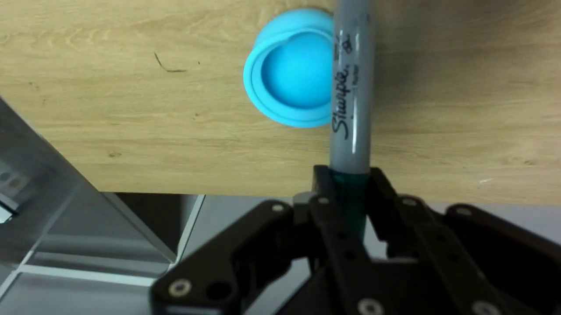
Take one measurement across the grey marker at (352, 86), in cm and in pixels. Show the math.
Physical span ≈ 1.9 cm
Endpoints: (332, 86), (373, 87)
Apparent span = √((373 − 332)² + (87 − 86)²) = 41 px
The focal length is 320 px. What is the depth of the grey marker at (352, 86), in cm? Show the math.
Distance = focal length × physical span ÷ apparent span = 320 × 1.9 ÷ 41 = 14.8 cm
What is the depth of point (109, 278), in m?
0.947
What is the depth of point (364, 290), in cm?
7.4
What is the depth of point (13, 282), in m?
1.032
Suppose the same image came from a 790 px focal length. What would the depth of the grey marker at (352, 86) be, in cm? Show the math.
Distance = focal length × physical span ÷ apparent span = 790 × 1.9 ÷ 41 = 36.6 cm
